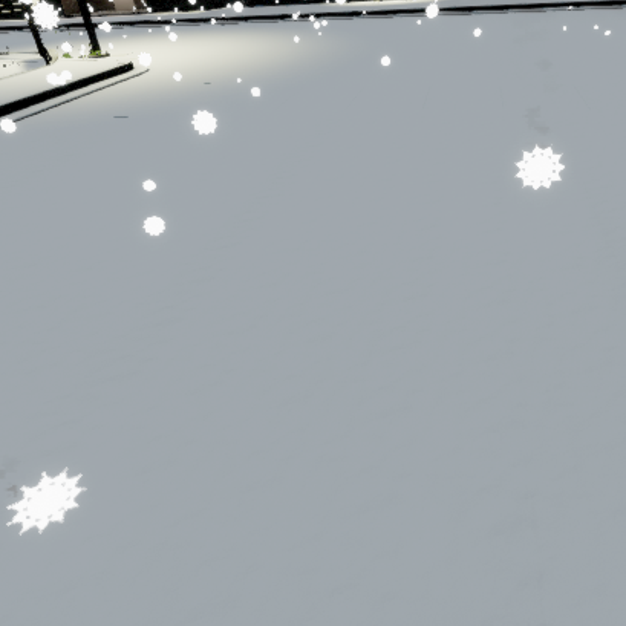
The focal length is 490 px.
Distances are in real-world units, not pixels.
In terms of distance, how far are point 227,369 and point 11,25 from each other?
32.6 metres

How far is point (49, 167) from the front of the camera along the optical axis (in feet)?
24.9

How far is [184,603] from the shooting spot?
2234mm

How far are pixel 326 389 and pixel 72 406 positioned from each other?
1.68m

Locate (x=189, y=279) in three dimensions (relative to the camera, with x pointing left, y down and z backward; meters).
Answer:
(1.12, -0.31, -4.54)

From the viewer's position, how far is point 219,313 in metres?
4.04

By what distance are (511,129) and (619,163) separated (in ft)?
6.24

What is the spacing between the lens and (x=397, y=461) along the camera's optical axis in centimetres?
271

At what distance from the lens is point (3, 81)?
12548 millimetres

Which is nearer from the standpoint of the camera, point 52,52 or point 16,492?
point 16,492

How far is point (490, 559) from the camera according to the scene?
7.33 ft

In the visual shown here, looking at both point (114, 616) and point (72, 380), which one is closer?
point (114, 616)

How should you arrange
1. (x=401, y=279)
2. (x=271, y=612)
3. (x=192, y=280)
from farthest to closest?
(x=192, y=280) → (x=401, y=279) → (x=271, y=612)

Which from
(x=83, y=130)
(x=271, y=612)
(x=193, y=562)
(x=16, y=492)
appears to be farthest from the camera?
(x=83, y=130)

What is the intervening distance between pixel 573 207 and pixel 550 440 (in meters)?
3.30

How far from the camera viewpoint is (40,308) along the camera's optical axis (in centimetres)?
435

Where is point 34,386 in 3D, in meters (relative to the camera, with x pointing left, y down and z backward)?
(1.93, 0.51, -3.54)

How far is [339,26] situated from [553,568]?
2190 cm

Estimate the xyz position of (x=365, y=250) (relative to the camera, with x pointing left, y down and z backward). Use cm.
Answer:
(-51, -60, -469)

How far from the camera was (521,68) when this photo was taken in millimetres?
11045

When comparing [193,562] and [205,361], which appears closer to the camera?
[193,562]

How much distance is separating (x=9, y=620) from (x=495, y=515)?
89.8 inches

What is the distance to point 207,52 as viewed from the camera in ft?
53.4
